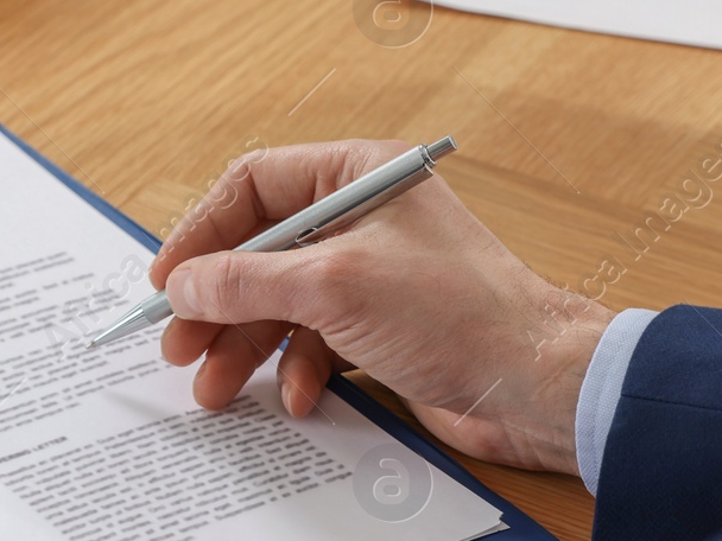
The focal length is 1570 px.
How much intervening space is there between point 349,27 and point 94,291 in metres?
0.39

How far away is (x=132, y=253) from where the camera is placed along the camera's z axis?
36.3 inches

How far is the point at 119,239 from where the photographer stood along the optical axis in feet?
3.06

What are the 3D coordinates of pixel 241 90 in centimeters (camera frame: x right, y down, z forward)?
(-8, -13, 111)

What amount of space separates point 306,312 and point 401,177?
0.29 feet

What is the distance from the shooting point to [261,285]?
0.81m

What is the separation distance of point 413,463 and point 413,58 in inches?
17.1

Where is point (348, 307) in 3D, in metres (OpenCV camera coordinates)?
(-0.01, 0.02, 0.81)

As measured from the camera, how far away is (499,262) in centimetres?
87

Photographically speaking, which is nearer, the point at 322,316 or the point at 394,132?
the point at 322,316

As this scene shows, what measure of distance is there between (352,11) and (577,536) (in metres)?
0.54

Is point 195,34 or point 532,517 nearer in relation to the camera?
point 532,517

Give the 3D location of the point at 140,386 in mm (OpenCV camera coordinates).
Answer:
(-117, 62, 830)

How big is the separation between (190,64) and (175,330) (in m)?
0.34

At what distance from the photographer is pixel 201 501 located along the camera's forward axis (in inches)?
30.0

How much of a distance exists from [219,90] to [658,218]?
311 mm

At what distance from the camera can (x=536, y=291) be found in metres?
0.87

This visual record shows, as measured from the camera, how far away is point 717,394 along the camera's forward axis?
0.80 metres

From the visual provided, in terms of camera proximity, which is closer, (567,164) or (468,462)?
(468,462)

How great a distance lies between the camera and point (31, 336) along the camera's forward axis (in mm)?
839

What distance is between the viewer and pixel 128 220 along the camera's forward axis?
96 cm
